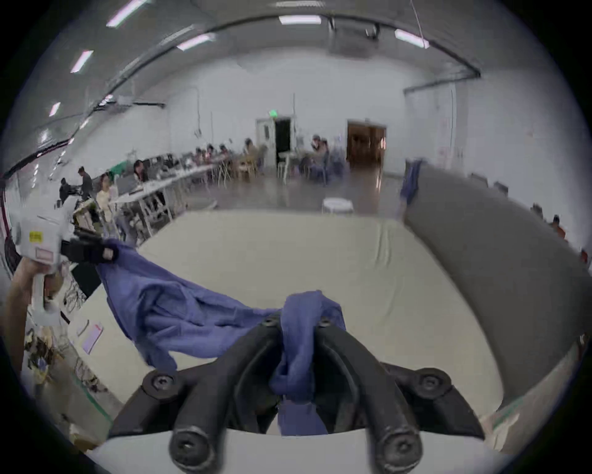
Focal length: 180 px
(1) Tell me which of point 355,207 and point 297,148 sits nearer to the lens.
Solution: point 355,207
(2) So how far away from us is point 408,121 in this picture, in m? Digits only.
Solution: 5.11
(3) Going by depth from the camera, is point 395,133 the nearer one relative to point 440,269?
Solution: No
